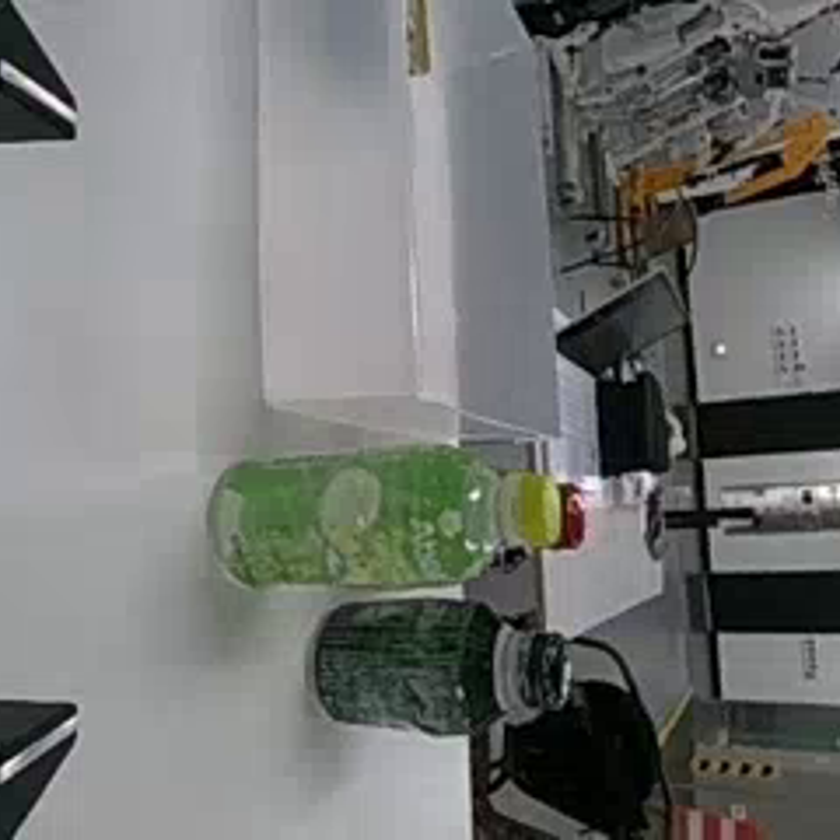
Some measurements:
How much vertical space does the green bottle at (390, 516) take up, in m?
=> 0.148 m
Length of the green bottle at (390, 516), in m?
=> 0.156 m
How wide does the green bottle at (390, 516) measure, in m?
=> 0.059 m
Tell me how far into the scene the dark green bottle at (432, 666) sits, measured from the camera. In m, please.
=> 0.377 m
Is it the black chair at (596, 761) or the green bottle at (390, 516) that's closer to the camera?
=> the green bottle
